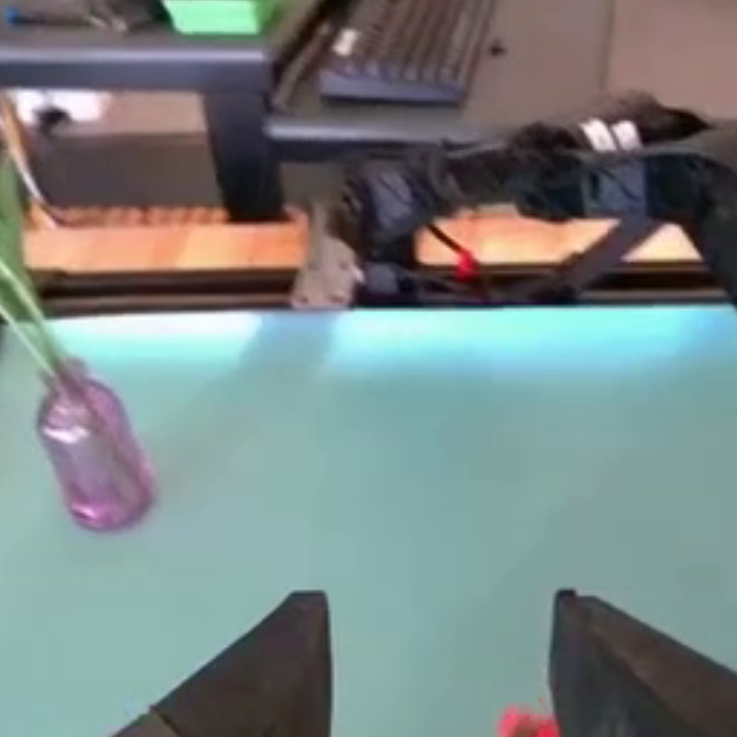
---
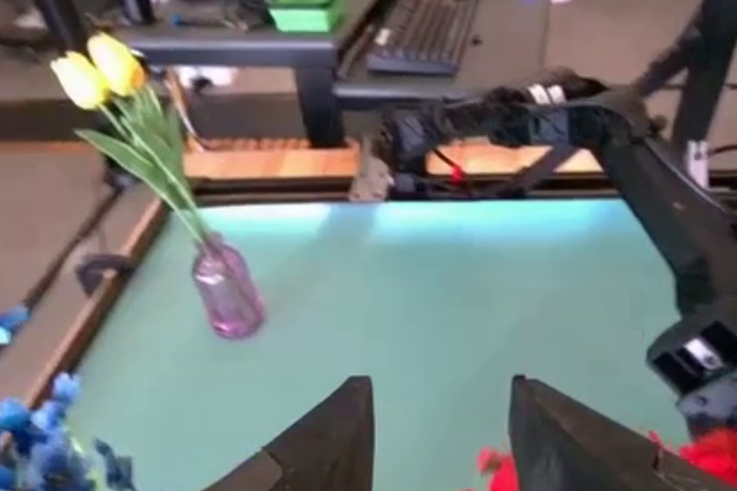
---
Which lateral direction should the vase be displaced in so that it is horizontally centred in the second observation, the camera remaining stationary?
right

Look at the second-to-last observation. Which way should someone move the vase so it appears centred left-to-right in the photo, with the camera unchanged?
right

